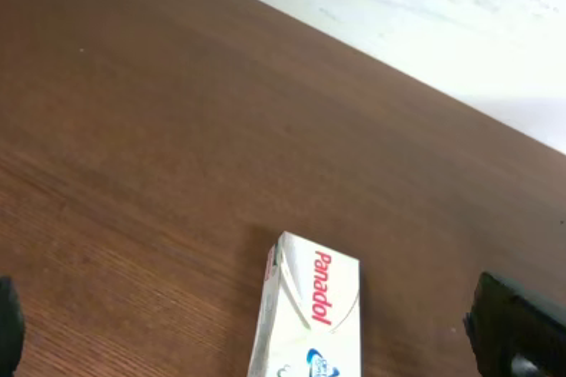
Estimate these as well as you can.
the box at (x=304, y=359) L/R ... Right.
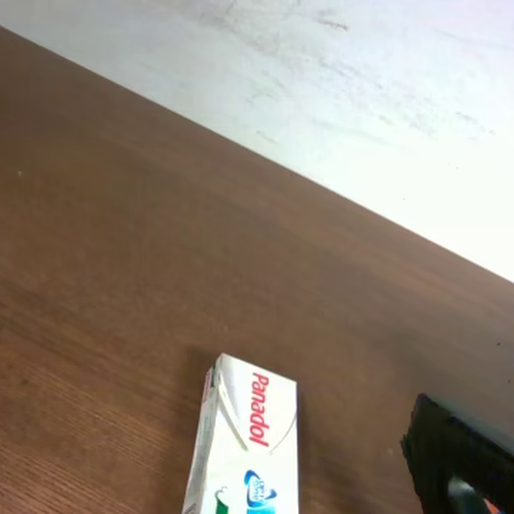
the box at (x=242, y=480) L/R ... Right.
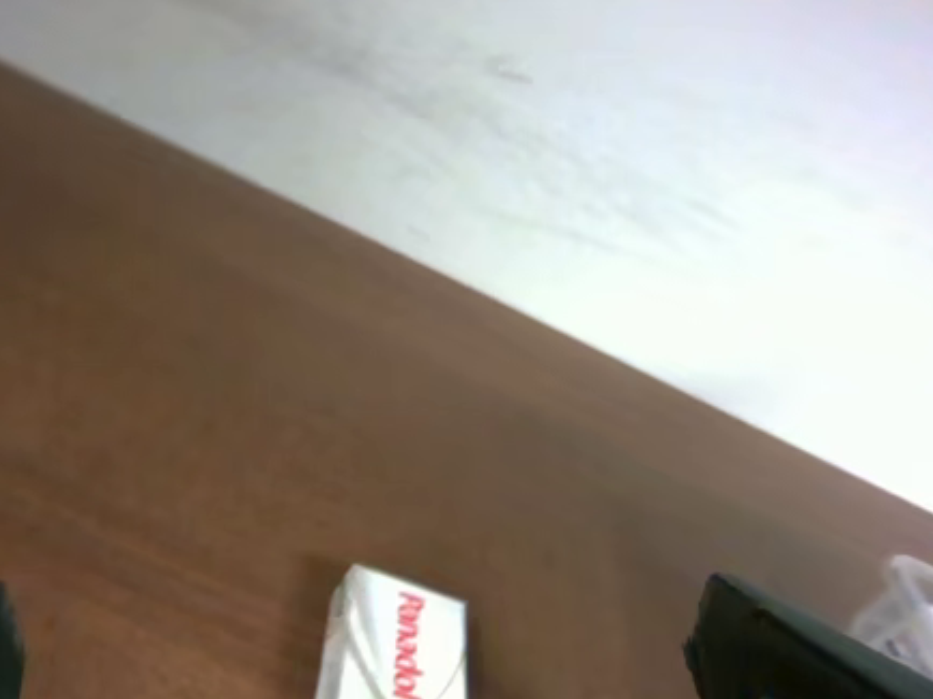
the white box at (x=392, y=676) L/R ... Right.
